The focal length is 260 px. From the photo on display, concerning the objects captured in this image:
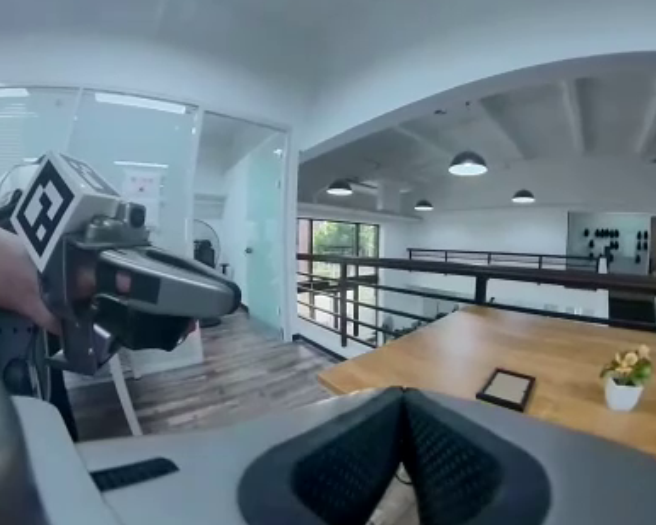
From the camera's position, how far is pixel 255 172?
10.862 feet

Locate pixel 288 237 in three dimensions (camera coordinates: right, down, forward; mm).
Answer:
(-434, -273, 2837)

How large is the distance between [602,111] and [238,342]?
6289mm

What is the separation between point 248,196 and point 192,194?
122.7cm

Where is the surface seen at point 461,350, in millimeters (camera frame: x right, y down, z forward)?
(413, 289, 714)

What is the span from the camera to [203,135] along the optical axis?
2604 mm

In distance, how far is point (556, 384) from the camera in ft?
1.414

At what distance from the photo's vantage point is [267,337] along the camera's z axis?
3.099m

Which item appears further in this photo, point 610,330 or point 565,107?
point 565,107

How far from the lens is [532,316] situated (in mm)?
940

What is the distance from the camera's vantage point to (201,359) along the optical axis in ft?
7.866

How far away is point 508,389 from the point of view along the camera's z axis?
1.503 feet

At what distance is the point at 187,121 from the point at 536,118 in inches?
197.08

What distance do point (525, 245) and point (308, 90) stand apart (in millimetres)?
5484

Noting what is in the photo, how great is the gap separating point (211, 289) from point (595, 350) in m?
1.045

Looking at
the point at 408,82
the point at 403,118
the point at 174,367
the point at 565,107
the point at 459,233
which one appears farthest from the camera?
the point at 459,233

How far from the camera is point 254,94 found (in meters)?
2.441

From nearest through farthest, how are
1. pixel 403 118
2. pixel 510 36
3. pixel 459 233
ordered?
pixel 510 36 → pixel 403 118 → pixel 459 233

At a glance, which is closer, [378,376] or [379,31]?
[378,376]

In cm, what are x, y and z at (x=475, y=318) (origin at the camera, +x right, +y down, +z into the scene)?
(65.6, 26.2, 101.6)

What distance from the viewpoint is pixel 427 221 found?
654.6 cm

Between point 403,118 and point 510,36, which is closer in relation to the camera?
point 510,36

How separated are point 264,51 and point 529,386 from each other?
342.5 centimetres
